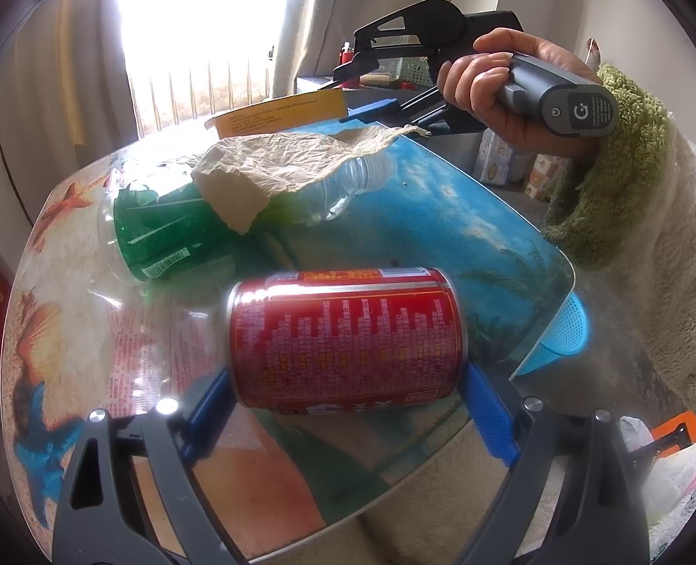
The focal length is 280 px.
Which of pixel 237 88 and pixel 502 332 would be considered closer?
pixel 502 332

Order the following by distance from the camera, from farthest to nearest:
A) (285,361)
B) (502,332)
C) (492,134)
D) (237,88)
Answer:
1. (237,88)
2. (492,134)
3. (502,332)
4. (285,361)

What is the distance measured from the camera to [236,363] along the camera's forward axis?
0.297 ft

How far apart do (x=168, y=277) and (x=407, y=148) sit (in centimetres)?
32.6

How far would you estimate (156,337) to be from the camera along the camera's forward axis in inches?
5.70

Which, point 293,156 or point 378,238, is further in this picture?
point 378,238

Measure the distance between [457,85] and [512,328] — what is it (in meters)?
0.169

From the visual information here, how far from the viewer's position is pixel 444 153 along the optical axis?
1266 mm

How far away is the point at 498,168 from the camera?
1.177 m

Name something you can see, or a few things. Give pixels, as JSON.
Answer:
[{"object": "barred window", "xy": [192, 57]}, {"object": "blue mesh basket", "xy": [561, 341]}, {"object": "round glass-topped table", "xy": [462, 241]}]

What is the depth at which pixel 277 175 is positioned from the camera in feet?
0.442

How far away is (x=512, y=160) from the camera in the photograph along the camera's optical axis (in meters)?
1.154

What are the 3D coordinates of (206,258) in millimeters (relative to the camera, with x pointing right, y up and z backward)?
(-107, 17, -189)

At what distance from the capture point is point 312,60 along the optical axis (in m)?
0.908

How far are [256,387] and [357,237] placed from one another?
15.2 cm

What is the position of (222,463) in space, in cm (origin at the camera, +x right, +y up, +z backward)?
(-6.4, -9.3, -10.8)

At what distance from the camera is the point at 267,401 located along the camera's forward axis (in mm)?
94

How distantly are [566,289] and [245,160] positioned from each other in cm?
29.1
